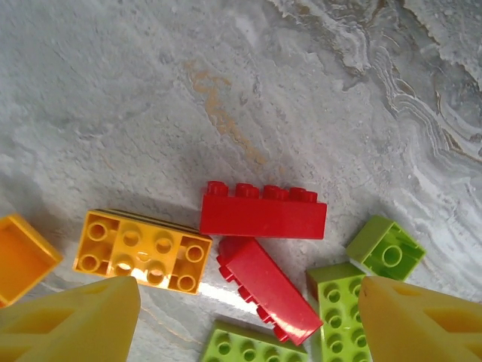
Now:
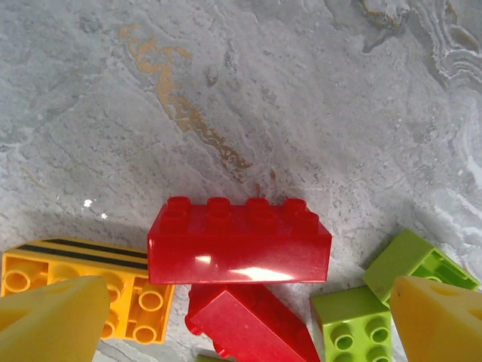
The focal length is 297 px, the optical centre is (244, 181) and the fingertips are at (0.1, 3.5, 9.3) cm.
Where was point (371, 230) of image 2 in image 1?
[350, 217]
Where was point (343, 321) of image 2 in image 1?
[333, 281]
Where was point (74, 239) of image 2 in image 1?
[130, 211]
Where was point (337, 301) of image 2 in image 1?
[327, 270]
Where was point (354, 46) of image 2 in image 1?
[337, 86]
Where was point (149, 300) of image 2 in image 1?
[193, 253]
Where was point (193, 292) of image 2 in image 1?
[227, 246]
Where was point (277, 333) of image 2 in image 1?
[288, 281]
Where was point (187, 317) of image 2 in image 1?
[223, 264]
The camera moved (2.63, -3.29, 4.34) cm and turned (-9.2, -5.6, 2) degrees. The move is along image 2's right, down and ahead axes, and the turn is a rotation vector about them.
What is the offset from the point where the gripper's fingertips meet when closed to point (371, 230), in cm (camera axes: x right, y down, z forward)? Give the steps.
Same point in image 1: (350, 217)
Lens distortion: small
Without the rotation = (350, 217) rotated by (9.2, 5.6, -2) degrees = (384, 165)
Disparity in y = 165 − 230 = -65 px
Pixels from centre = 165 − 181 = -16 px
Depth = (focal length × move down − pixels from centre × move ahead) ÷ disparity = (297 × (-3.29) − (-16) × 4.34) ÷ (-65) = (-977.13 − (-69.44)) ÷ (-65) = -907.69 ÷ (-65) = 14.0 cm
Right of the camera = (x − centre x) × depth ÷ focal length = (371 − 244) × 14.0 ÷ 297 = 6.0 cm
Down from the camera = (y − centre y) × depth ÷ focal length = (230 − 181) × 14.0 ÷ 297 = 2.3 cm
Offset = (right, down, depth) − fingertips = (6.0, 2.3, 14.0) − (0.1, 3.5, 9.3) = (5.9, -1.2, 4.7) cm
Would closing now pinch that exact spot? no
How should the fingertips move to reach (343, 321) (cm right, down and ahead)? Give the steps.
Same point in image 1: (333, 281)
Lens distortion: small
Without the rotation = (333, 281) rotated by (9.2, 5.6, -2) degrees = (364, 229)
Disparity in y = 229 − 321 = -92 px
Pixels from centre = 229 − 181 = 48 px
Depth = (focal length × move down − pixels from centre × move ahead) ÷ disparity = (297 × (-3.29) − 48 × 4.34) ÷ (-92) = (-977.13 − 208.32) ÷ (-92) = -1185.45 ÷ (-92) = 12.9 cm
Right of the camera = (x − centre x) × depth ÷ focal length = (343 − 244) × 12.9 ÷ 297 = 4.3 cm
Down from the camera = (y − centre y) × depth ÷ focal length = (321 − 181) × 12.9 ÷ 297 = 6.1 cm
Offset = (right, down, depth) − fingertips = (4.3, 6.1, 12.9) − (0.1, 3.5, 9.3) = (4.2, 2.6, 3.6) cm
Would closing now pinch that exact spot? no
